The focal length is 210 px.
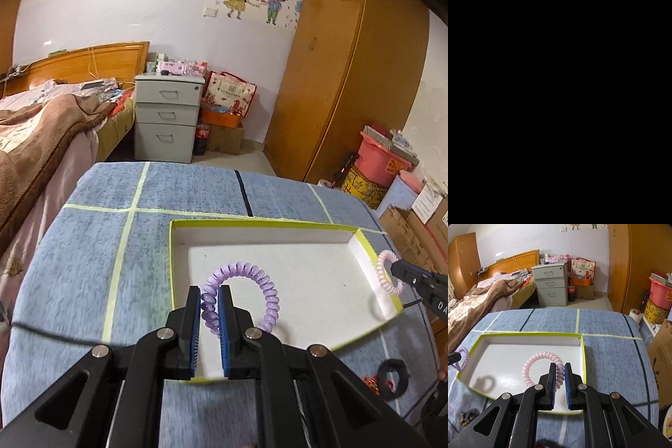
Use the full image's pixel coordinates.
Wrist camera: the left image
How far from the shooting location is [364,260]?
0.267 m

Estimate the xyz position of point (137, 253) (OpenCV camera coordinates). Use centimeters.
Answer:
(-9.0, 3.0, 20.5)

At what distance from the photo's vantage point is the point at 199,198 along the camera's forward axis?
294mm

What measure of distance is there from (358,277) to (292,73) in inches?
59.91

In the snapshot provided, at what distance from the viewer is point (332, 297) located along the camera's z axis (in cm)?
21.8

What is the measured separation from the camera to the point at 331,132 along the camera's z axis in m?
0.911

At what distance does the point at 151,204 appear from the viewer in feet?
0.866

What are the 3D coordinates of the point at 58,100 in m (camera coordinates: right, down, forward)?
(-0.662, -0.528, 0.560)

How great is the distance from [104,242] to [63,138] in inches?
19.69

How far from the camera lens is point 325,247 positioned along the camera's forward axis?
0.920ft

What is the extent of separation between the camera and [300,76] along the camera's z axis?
3.555 ft

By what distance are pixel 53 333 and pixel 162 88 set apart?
1226mm

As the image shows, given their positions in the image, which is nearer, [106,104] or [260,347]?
[260,347]

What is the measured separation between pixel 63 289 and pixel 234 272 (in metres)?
0.160

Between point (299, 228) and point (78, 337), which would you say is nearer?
point (78, 337)

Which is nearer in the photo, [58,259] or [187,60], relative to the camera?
[58,259]

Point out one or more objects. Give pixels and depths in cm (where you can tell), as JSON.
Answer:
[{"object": "white tray", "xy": [280, 227], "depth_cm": 24.9}, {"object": "purple spiral hair tie", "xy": [246, 272]}]

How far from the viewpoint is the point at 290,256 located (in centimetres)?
25.0
